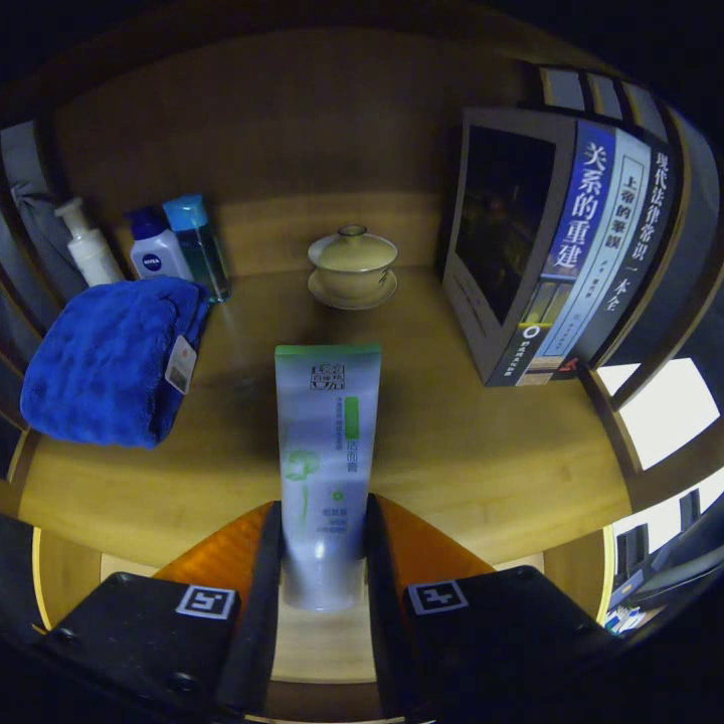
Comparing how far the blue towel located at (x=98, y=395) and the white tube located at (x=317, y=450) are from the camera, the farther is the blue towel.
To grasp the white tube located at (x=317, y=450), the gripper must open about 34 millimeters.
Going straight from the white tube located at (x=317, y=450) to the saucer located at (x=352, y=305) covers 238 millimeters.
